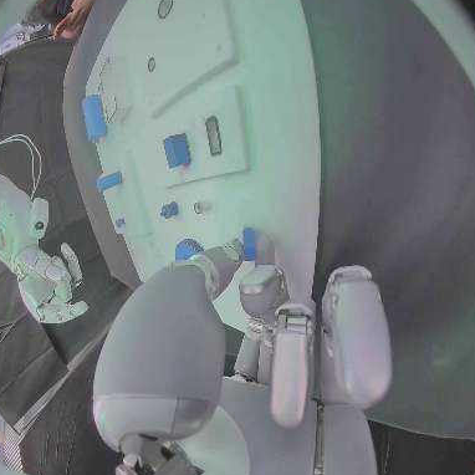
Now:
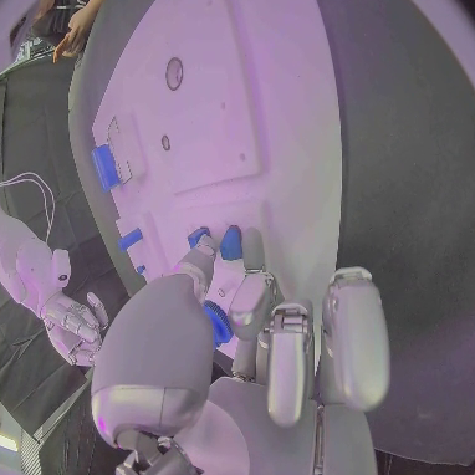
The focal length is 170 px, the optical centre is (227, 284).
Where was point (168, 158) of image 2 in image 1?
[152, 79]
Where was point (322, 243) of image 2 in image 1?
[302, 116]
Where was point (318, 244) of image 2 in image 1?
[298, 119]
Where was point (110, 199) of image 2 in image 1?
[95, 157]
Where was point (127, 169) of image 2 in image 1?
[113, 104]
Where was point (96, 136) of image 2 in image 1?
[88, 91]
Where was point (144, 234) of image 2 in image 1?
[124, 177]
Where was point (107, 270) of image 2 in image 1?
[92, 255]
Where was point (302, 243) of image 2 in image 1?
[281, 121]
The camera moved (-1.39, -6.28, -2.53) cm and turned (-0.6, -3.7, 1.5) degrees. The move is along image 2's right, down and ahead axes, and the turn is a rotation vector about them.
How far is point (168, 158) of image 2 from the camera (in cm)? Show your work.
Match in image 1: (152, 79)
Lens distortion: too large to triangulate
Estimated depth: about 13.8 cm
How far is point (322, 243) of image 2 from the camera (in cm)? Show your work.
Match in image 1: (302, 116)
Lens distortion: too large to triangulate
Estimated depth: about 10.1 cm
